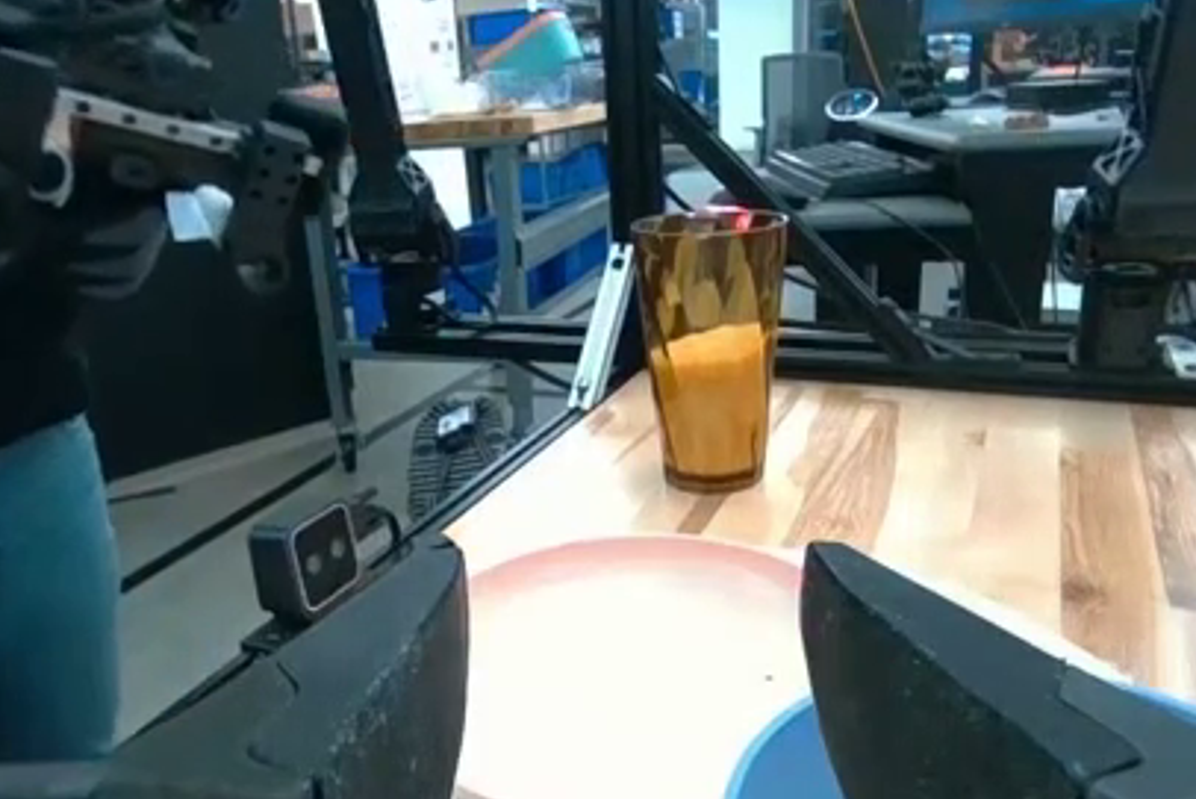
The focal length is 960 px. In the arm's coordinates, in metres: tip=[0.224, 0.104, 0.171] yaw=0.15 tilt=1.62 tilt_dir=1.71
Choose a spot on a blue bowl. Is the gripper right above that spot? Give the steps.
Blue bowl: pixel (782, 788)
Where the gripper would land: below the picture
Offset right in the picture ~ 0.050 m
Offset up in the picture ~ 0.133 m
Picture right, in the arm's axes = (cos(yaw), sin(yaw)) = (cos(0.15), sin(0.15)) = (0.989, 0.149)
Picture up, in the arm's axes = (-sin(yaw), cos(yaw)) = (-0.149, 0.989)
Move = offset right * picture right + offset up * picture up = 0.050 * (0.989, 0.149) + 0.133 * (-0.149, 0.989) = (0.030, 0.139) m
New position = tip + move = (0.224, 0.104) + (0.030, 0.139) = (0.254, 0.243) m
Length of the move = sqrt(0.030**2 + 0.139**2) = 0.142 m
Lined up (within 0.02 m)? 0.142 >= 0.02, so no
